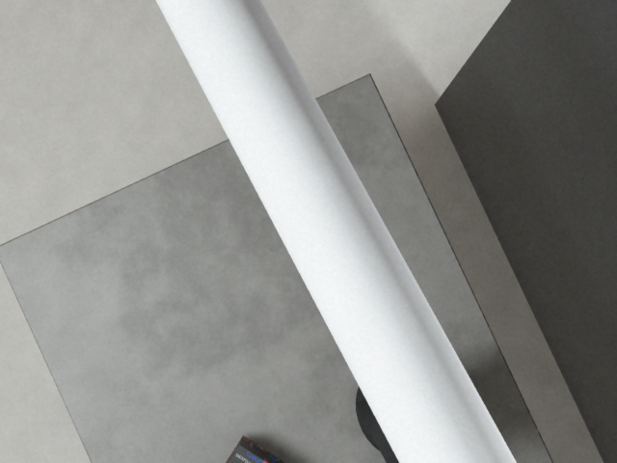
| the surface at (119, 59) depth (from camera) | 2.25 meters |
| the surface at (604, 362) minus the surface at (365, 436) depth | 0.47 meters |
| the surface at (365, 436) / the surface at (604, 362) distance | 0.63 meters |
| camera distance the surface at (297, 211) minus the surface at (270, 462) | -0.46 meters |
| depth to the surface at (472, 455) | 0.78 meters |
